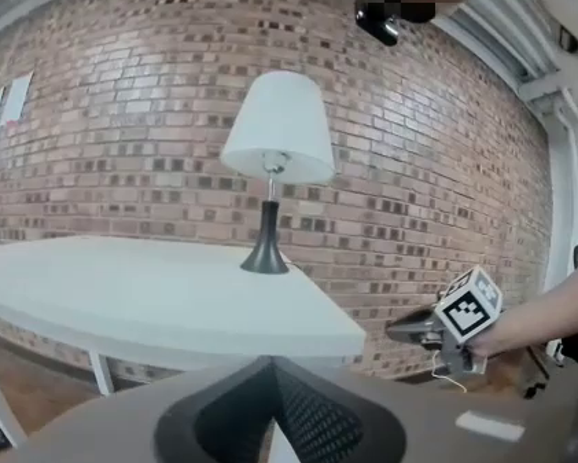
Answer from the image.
> Camera-to-white-shaded lamp at (278, 131) range? Use centimeters. Roughly is fine. Reply in plain English.
About 30 centimeters from the camera.
> Camera-to-point at (197, 165) range? Use centimeters. Roughly is fine. Reply in plain English.
About 72 centimeters from the camera.
> Camera-to-point at (198, 353) range? Use centimeters. Roughly is fine. Reply in plain English.
About 17 centimeters from the camera.
> Camera-to-point at (81, 320) range? Use centimeters. Roughly is fine. Reply in plain English.
About 13 centimeters from the camera.
> Camera-to-point at (225, 323) range? Use centimeters. Roughly is fine. Reply in plain English.
About 16 centimeters from the camera.
